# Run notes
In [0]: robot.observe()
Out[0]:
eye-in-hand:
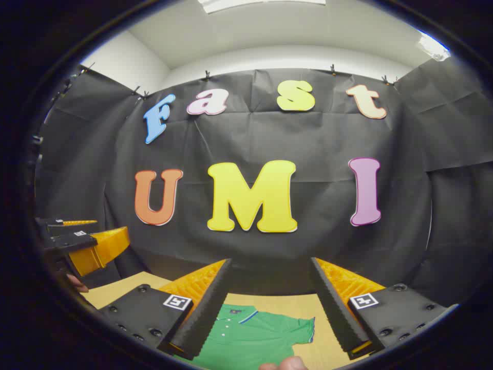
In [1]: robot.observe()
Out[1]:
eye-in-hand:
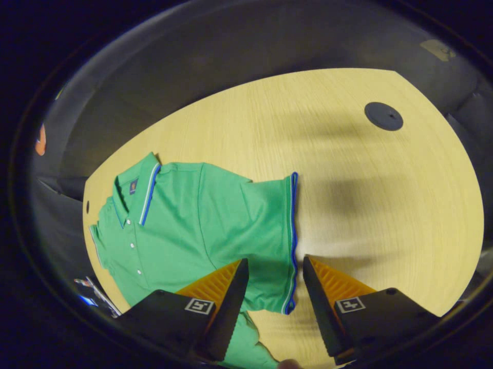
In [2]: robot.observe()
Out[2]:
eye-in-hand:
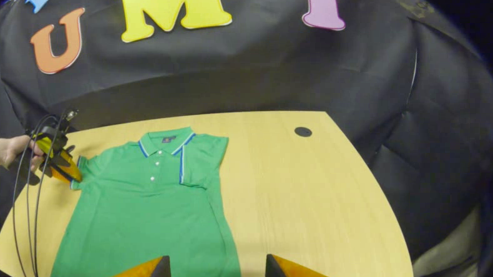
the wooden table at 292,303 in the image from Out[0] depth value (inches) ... 18.1
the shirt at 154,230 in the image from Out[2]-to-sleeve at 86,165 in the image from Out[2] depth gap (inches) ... 6.4
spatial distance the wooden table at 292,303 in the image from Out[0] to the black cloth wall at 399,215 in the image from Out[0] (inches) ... 24.7
